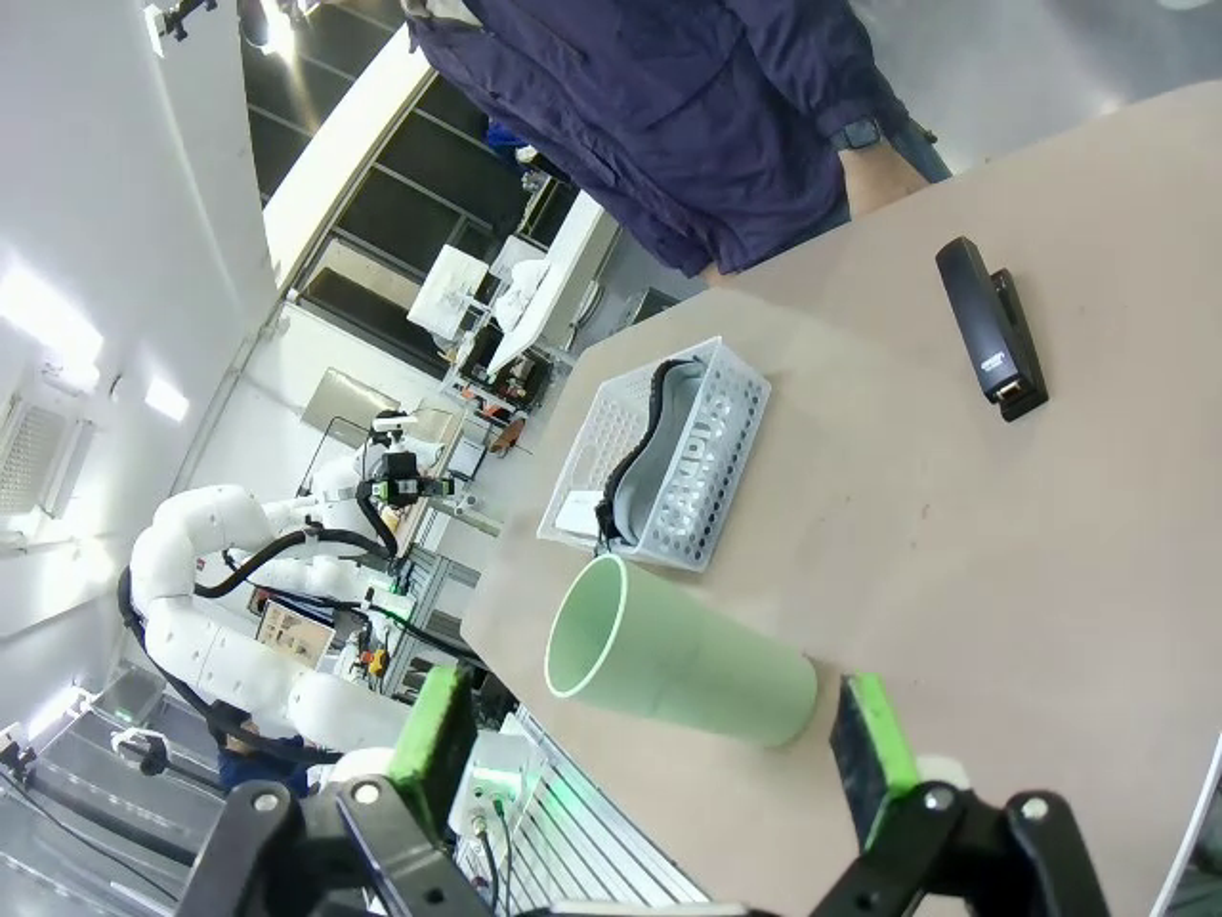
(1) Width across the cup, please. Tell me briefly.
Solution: roughly 2.9 in
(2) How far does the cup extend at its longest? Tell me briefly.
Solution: Looks like 6.9 in.
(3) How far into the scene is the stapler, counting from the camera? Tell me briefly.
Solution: It's about 14.0 in away.
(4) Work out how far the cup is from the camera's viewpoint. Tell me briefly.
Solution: Depth: 14.5 in.
